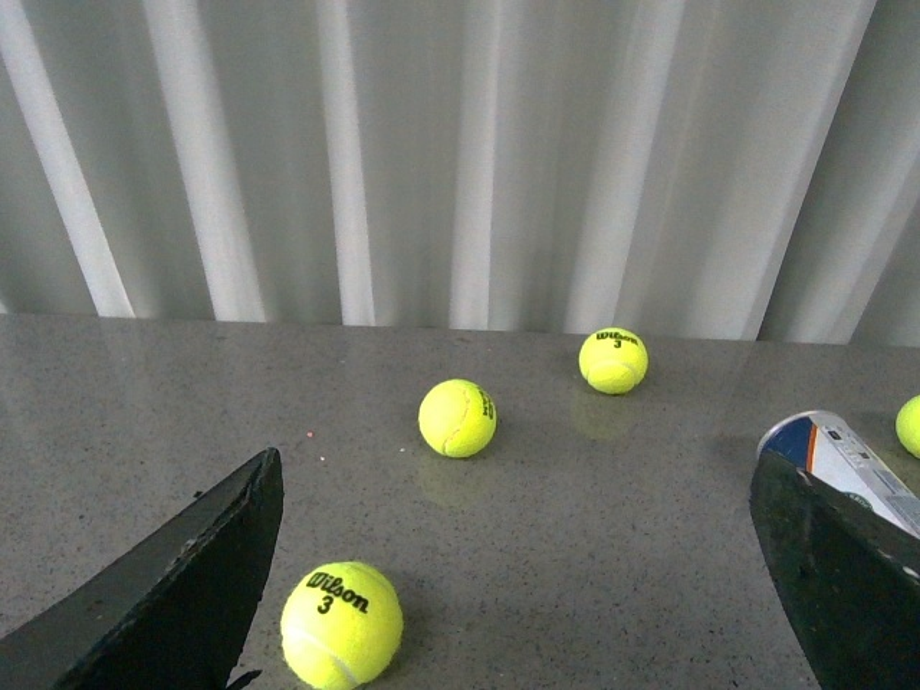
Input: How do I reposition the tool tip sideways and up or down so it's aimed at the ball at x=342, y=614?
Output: Left 7.1 cm, down 20.6 cm.
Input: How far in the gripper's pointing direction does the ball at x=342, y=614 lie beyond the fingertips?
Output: 11.8 cm.
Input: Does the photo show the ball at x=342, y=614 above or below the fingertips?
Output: Below.
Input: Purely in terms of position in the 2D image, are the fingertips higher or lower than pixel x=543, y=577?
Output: Higher.
